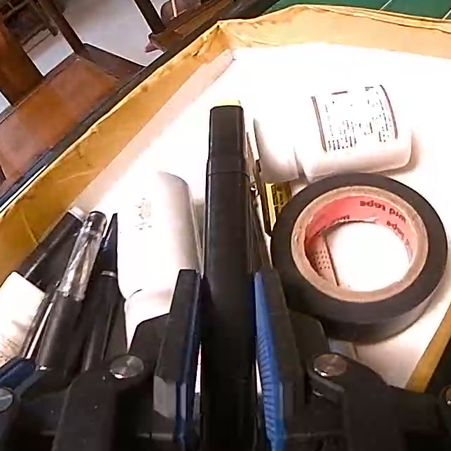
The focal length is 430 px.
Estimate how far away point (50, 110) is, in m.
0.925
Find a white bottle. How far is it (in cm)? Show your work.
Pixel: (318, 136)
Edge pixels: (327, 92), (338, 172)
Size in the image = √((338 - 327)² + (172 - 92)²) = 81 px
Physical size ≈ 3.2 cm
Distance = focal length × physical size / size in the image = 430 × 3.2 / 81 = 17.0 cm
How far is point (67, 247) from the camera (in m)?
0.200
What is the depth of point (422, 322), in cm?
12.4
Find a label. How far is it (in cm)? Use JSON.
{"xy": [353, 120], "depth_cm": 16.0}
